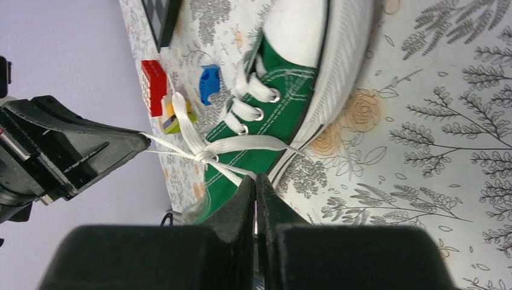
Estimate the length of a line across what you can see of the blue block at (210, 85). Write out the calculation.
Physical size: about 2.6 cm
Endpoints: (199, 85), (219, 85)
Size in the image = 219 - 199 = 20 px
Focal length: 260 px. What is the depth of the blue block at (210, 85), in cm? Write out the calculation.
Depth = focal length * physical size / size in the image = 260 * 2.6 / 20 = 33.8 cm
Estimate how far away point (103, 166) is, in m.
0.259
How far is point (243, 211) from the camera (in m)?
0.090
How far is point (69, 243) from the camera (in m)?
0.033
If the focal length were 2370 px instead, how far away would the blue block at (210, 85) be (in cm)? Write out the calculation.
Depth = focal length * physical size / size in the image = 2370 * 2.6 / 20 = 308.1 cm
